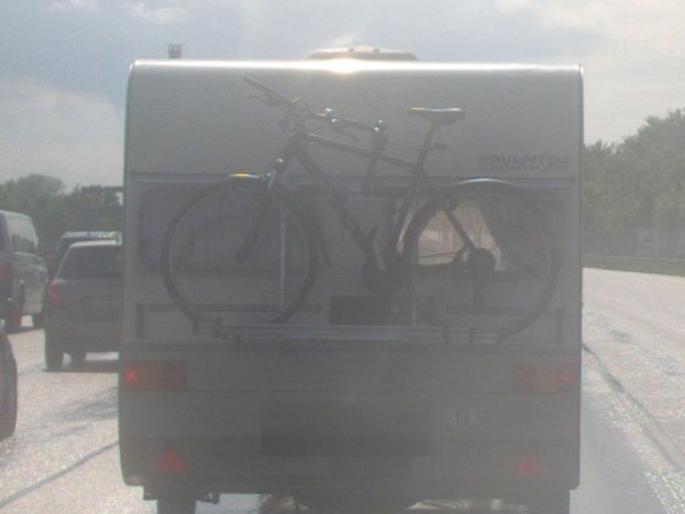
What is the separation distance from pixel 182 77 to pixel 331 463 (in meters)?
1.91

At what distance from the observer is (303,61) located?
1621 cm

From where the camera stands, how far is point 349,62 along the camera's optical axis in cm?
1667

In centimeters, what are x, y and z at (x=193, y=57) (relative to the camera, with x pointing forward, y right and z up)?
(1722, -73, 98)

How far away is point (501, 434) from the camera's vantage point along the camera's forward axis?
51.3ft

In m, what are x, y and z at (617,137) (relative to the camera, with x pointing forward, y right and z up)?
(15.86, 1.26, 0.55)

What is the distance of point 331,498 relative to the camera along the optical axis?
53.3ft

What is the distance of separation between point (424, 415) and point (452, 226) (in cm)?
90

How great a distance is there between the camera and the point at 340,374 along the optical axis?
51.4 ft

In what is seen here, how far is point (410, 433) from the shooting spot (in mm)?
15824

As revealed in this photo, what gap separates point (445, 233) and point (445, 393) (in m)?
0.76

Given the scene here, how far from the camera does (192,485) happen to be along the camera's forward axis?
15.8 m

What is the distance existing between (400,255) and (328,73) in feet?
4.13

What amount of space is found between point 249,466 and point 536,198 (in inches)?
71.1

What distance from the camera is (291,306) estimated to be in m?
15.7

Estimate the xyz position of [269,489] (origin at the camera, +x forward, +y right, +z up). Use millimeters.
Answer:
(15901, -333, -1058)

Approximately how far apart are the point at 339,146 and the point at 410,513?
5.89 ft

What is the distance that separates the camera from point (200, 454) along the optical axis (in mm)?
15665
